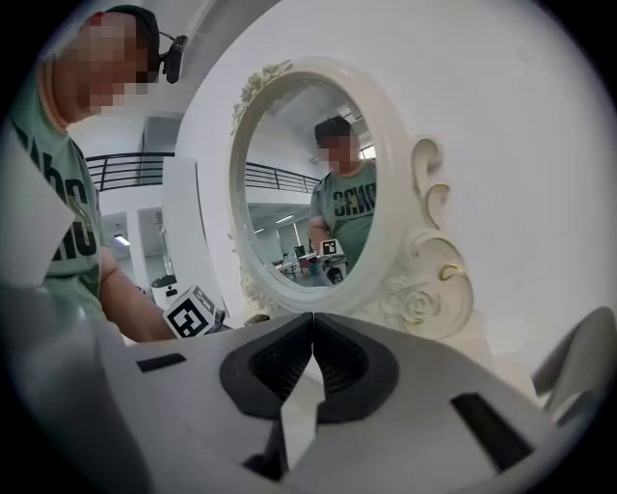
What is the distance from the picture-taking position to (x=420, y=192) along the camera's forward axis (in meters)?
0.16

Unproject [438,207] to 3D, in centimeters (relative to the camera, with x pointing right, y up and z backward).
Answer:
(16.8, 4.6, -15.4)

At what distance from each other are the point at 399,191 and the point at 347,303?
207 millimetres

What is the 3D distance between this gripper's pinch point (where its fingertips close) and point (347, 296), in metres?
0.17

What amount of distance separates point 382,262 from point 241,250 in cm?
43.6

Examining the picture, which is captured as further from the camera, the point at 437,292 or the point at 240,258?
the point at 240,258

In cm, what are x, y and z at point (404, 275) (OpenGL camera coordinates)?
(14.2, -5.0, -19.7)

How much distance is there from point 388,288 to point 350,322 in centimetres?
16.4

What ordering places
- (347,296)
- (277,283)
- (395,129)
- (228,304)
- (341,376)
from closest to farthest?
1. (341,376)
2. (395,129)
3. (347,296)
4. (277,283)
5. (228,304)

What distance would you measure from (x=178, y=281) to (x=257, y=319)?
2.430 ft

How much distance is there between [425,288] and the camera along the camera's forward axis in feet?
0.57

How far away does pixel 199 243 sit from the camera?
2.851 ft

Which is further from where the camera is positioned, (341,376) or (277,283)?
(277,283)

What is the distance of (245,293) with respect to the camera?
52.5 cm

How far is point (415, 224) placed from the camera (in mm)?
173

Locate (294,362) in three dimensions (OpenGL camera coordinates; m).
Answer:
(-0.011, -0.078, -0.079)

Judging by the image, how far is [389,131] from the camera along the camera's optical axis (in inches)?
6.25

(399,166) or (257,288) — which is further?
(257,288)

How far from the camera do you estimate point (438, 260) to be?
0.16 meters

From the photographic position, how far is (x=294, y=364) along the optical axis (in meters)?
0.08

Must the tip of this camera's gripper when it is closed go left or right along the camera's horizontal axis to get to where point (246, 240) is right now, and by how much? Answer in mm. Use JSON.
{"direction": "left", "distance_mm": 217}

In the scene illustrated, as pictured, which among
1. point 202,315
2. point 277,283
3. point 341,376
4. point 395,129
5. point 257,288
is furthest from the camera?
point 257,288

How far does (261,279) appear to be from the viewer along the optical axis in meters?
0.42

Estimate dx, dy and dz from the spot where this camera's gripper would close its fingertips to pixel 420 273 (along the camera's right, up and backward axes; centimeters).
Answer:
(16.8, 0.8, -7.5)

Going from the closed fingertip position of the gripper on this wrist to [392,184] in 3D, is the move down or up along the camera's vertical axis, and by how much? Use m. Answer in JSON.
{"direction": "up", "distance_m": 0.132}

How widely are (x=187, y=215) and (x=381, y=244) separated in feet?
3.82

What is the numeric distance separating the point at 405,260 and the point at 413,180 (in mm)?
113
